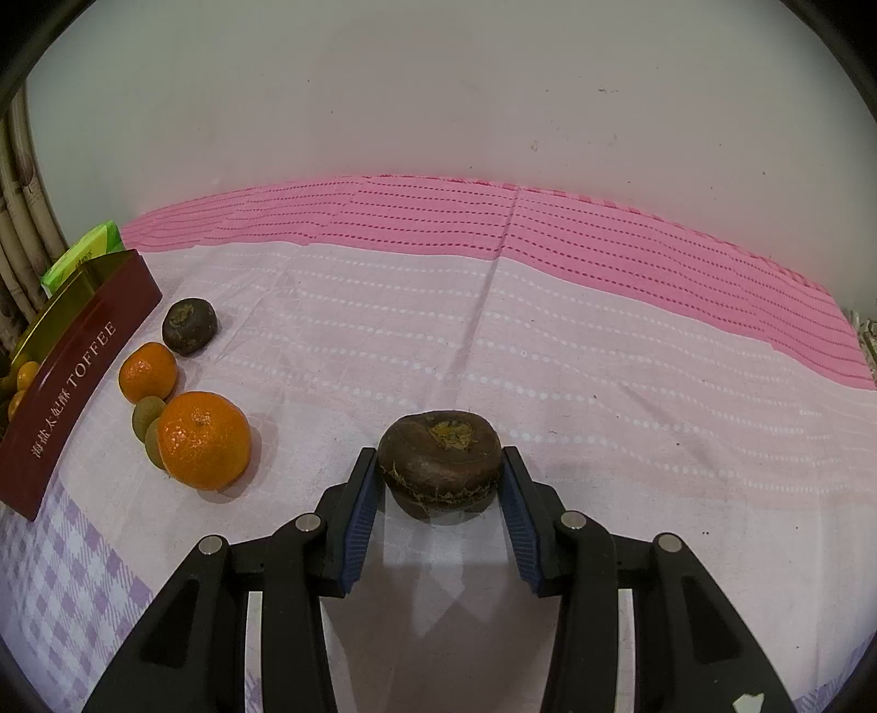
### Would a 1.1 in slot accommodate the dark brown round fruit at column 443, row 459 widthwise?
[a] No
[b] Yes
a

